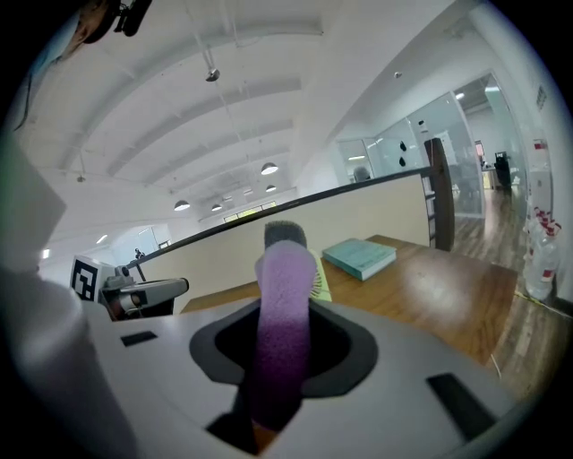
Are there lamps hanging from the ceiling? Yes, several lamps hang from the white ceiling.
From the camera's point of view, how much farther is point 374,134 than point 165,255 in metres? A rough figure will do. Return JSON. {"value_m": 2.48}
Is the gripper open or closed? It looks closed around an object.
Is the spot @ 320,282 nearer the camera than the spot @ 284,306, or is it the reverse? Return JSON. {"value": "spot @ 284,306"}
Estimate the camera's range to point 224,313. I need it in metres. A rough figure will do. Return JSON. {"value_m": 0.07}
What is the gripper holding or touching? It seems to be holding a soft-looking purple object with a dark grey end.
